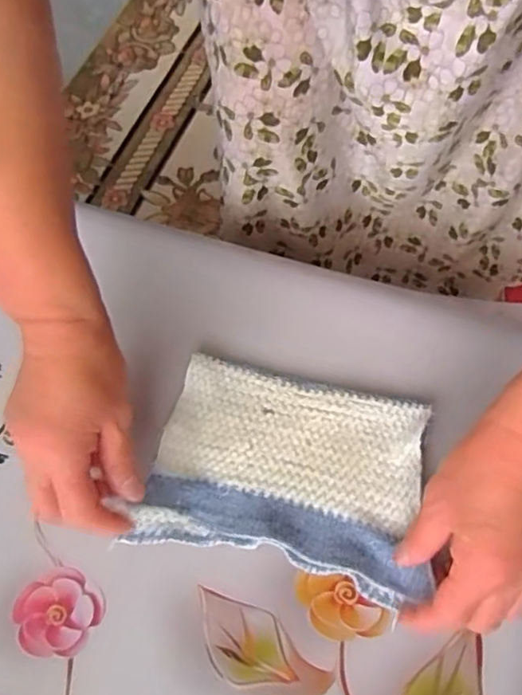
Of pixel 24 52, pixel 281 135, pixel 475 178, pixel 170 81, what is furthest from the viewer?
pixel 170 81

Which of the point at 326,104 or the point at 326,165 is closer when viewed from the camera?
the point at 326,104

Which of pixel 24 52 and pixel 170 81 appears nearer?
pixel 24 52

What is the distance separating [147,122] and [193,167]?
0.483 ft

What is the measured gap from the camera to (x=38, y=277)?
0.330 meters

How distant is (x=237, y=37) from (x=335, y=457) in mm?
339

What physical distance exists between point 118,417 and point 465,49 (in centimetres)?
33.8

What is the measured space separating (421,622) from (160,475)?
0.613 feet

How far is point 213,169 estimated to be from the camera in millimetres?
1113

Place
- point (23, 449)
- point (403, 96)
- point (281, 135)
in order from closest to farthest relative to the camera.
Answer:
point (23, 449) < point (403, 96) < point (281, 135)

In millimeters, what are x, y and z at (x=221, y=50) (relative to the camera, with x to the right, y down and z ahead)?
(-33, -246, 509)

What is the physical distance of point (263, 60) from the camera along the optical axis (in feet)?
1.628

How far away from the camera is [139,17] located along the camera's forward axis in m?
1.306

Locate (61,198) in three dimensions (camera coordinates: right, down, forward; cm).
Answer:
(-10.9, -8.1, 33.7)

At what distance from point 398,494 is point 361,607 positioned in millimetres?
75

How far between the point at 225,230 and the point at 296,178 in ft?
0.362

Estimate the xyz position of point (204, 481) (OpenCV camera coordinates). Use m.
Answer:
(-0.038, 0.090, 0.415)

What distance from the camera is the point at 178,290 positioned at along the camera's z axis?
1.681 feet

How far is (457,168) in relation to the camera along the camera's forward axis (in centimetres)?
61.0

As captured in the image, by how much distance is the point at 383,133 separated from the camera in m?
0.521

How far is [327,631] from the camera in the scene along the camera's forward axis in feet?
1.233

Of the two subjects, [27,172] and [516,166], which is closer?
[27,172]

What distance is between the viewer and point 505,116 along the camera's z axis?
1.744 feet
